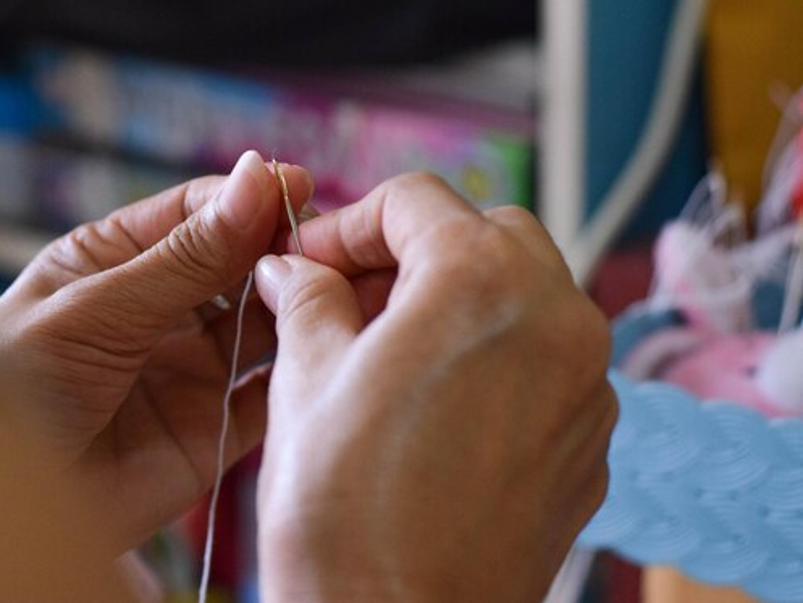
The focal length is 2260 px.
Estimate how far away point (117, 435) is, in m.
0.586
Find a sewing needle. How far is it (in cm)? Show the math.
Pixel: (288, 206)
Edges: (275, 159), (302, 256)
Span in the image = √((302 − 275)² + (256 − 159)²) = 101 px
True span ≈ 2.4 cm
Depth = focal length × true span / span in the image = 2260 × 2.4 / 101 = 53.7 cm
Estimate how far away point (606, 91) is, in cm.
78.2
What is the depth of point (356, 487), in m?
0.448
